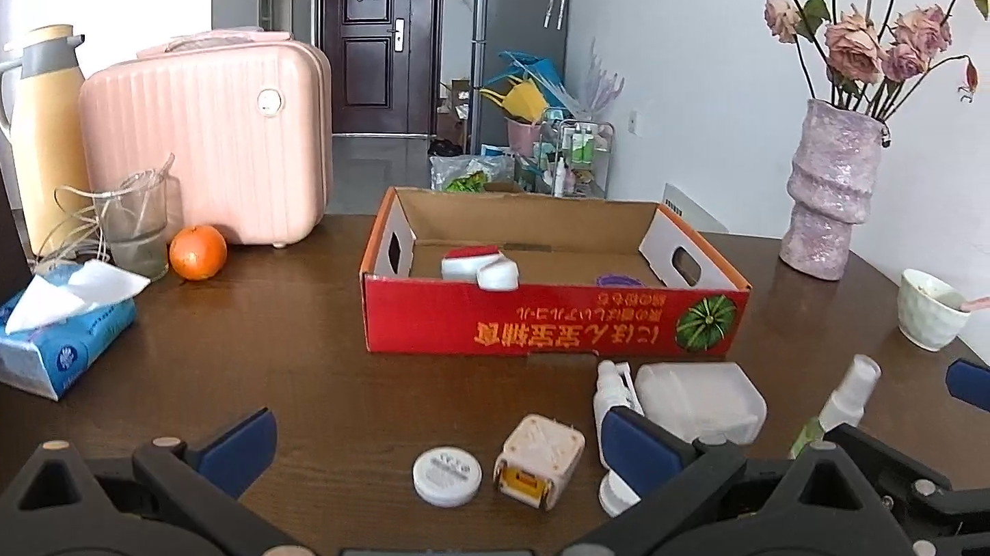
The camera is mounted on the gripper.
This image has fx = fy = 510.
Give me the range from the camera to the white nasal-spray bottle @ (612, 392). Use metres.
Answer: The white nasal-spray bottle @ (612, 392) appears at a camera distance of 0.329m.
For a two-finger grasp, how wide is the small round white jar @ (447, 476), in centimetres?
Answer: The width of the small round white jar @ (447, 476) is 4.1cm.
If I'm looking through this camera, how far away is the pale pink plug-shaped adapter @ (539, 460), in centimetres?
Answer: The pale pink plug-shaped adapter @ (539, 460) lies at roughly 26.8cm from the camera.
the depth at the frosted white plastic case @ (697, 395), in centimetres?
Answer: The distance from the camera to the frosted white plastic case @ (697, 395) is 30.4cm.
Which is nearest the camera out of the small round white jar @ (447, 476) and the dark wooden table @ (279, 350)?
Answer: Between the dark wooden table @ (279, 350) and the small round white jar @ (447, 476), the nearer to the camera turns out to be the small round white jar.
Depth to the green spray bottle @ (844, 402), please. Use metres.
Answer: The green spray bottle @ (844, 402) appears at a camera distance of 0.193m.
